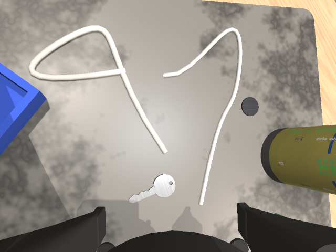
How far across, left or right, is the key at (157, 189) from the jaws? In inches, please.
Left: 0.5 in.
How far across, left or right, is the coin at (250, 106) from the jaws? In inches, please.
Right: 3.5 in.
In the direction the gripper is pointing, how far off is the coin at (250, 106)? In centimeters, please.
15.4 cm.
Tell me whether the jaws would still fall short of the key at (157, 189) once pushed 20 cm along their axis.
No.
